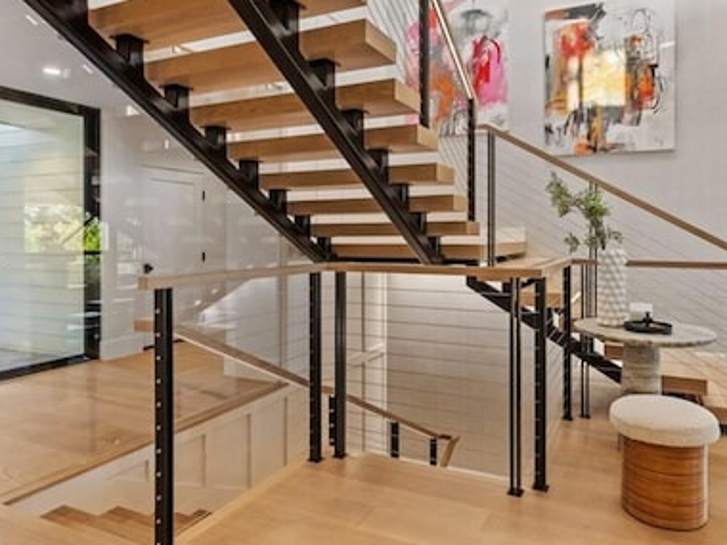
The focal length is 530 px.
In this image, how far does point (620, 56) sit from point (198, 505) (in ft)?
15.9

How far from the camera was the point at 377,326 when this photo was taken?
5508 mm

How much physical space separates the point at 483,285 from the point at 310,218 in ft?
4.47

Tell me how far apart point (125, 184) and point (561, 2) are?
4031 mm

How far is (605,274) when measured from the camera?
126 inches

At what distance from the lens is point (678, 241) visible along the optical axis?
14.0 ft

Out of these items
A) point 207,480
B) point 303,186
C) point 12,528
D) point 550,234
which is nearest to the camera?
point 12,528

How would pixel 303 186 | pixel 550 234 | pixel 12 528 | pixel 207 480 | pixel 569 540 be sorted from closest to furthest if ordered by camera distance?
1. pixel 569 540
2. pixel 12 528
3. pixel 303 186
4. pixel 207 480
5. pixel 550 234

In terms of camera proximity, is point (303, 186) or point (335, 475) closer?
point (335, 475)

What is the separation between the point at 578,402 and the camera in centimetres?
370

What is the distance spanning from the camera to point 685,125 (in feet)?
13.8

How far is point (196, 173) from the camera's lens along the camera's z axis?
13.4 ft

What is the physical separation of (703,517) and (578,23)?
4095mm

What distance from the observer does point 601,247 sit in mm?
3679

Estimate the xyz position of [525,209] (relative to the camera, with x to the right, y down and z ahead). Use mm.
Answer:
(1524, -597, 4799)

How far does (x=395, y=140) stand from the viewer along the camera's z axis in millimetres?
2497

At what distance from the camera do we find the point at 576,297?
4.11 meters

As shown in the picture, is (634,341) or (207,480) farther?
(207,480)

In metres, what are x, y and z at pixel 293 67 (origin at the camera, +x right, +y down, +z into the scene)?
(-0.27, -0.82, 2.10)

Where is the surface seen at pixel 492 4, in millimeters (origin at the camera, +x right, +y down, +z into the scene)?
(1263, -2601, 4908)

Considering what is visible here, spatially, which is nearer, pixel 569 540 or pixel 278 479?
pixel 569 540

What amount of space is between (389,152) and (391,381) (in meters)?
3.37

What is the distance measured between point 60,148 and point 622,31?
4574 mm
